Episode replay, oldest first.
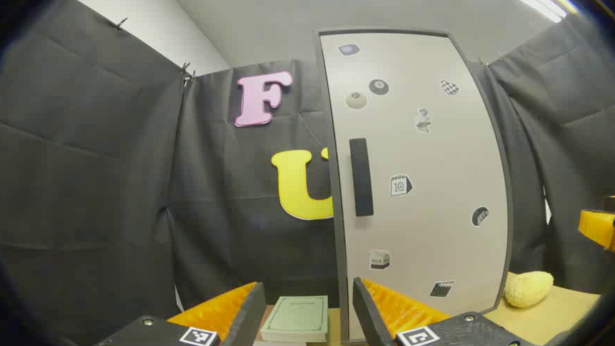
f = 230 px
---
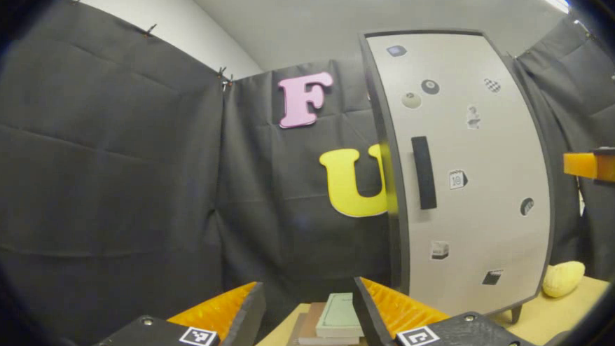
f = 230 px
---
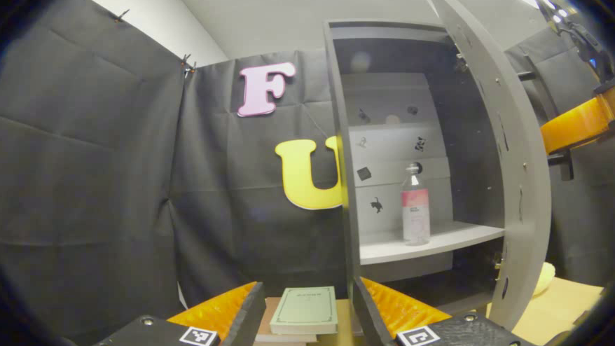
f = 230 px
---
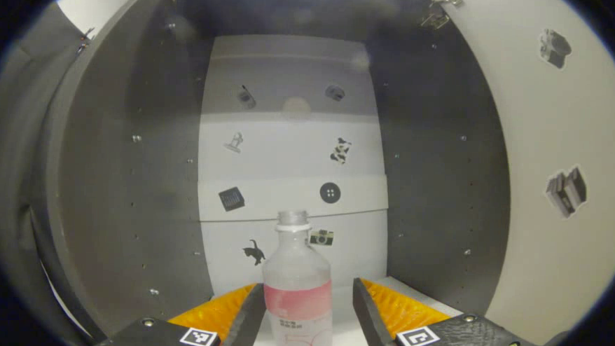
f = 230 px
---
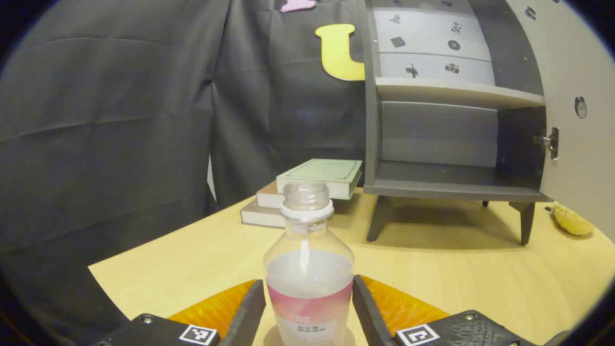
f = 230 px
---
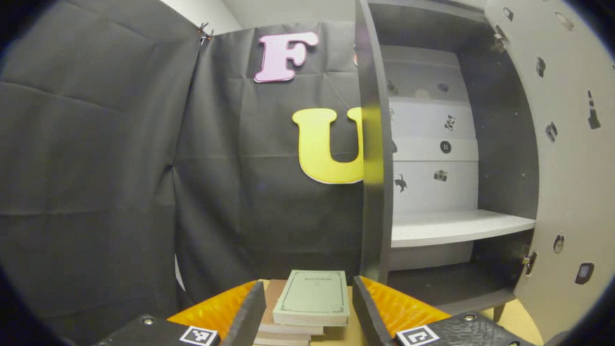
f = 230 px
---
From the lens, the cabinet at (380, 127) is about 349 mm away.
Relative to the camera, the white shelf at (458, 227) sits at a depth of 378 mm.
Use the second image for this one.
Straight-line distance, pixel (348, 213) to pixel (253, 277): 558 mm.
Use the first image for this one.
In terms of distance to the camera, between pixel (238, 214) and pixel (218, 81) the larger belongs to pixel (218, 81).
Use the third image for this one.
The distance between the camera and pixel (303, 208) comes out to 886 mm.
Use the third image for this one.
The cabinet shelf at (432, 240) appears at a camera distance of 468 mm.
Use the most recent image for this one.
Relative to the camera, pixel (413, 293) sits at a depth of 439 mm.
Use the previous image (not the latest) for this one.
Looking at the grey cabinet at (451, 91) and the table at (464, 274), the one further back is the grey cabinet.
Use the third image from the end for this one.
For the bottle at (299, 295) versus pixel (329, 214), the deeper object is pixel (329, 214).
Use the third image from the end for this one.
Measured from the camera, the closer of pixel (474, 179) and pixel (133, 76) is pixel (133, 76).
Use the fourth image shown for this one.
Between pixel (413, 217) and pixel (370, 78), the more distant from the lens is pixel (370, 78).
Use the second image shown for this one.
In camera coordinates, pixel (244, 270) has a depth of 933 mm.
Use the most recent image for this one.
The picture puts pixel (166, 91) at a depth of 806 mm.
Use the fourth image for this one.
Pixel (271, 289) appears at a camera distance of 160 mm.
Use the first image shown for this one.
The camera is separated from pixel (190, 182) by 945 mm.
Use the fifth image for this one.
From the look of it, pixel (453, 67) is 518 mm from the camera.
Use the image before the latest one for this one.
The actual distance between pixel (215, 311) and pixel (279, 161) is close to 922 mm.
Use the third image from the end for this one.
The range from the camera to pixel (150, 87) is 176 mm.
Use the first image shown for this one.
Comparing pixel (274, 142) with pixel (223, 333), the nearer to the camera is pixel (223, 333).
